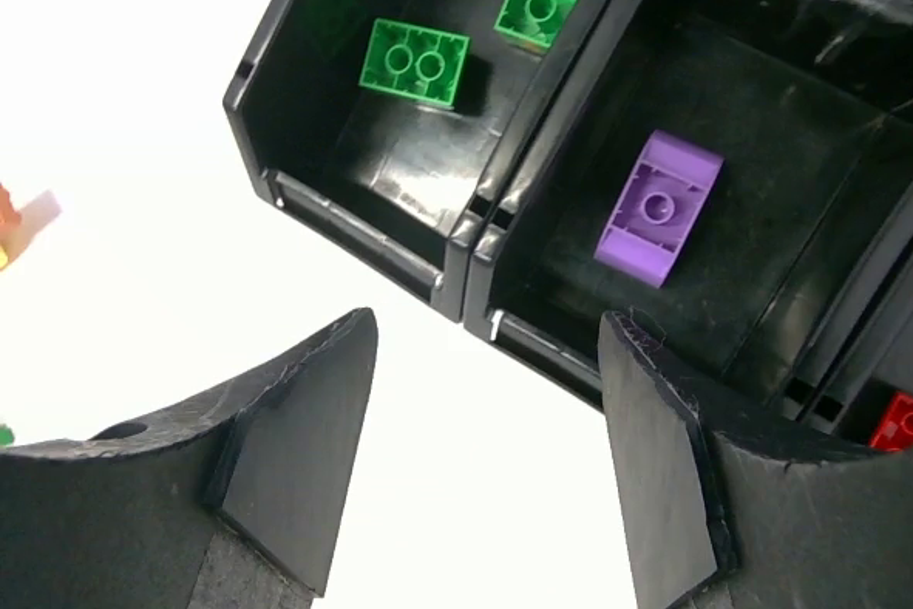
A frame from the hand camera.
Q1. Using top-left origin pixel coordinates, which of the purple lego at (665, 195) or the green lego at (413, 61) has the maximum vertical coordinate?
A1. the purple lego

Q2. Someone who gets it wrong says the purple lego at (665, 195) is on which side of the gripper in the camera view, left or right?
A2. left

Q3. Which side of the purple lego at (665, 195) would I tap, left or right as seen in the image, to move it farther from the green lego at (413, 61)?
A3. left

